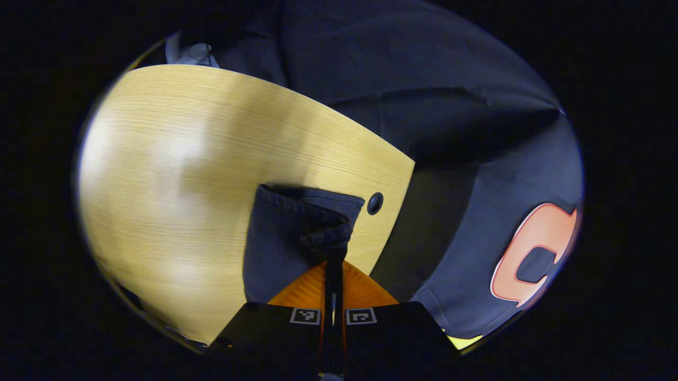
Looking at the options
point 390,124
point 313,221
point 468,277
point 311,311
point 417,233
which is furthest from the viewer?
point 390,124

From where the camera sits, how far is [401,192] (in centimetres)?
45.9

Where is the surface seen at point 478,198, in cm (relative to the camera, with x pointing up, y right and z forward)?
(-1.1, 30.9, 27.9)

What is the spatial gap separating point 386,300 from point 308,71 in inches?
28.58

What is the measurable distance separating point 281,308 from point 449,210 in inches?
15.66

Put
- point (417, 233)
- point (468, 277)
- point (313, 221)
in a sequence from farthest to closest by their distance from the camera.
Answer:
point (417, 233)
point (468, 277)
point (313, 221)

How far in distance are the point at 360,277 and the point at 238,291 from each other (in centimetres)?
26.3

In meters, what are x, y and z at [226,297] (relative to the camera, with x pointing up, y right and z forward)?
(-0.216, -0.206, 0.205)

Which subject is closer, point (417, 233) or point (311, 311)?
point (311, 311)

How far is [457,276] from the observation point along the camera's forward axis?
281mm

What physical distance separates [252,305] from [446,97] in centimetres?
58.3

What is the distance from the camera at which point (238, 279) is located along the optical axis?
0.711ft

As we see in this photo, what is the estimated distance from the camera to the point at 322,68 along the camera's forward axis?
436 millimetres

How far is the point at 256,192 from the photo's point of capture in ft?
0.664

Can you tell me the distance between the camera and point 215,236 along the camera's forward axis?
0.587 feet

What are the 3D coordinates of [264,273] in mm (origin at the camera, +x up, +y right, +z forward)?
(-129, -106, 203)

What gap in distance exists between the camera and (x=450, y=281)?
29.0 centimetres

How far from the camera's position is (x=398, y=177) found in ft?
1.378

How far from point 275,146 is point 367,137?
0.180 metres

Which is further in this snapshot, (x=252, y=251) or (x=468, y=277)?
(x=468, y=277)

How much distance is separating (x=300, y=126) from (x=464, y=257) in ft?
1.443

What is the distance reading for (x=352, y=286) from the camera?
10.0cm
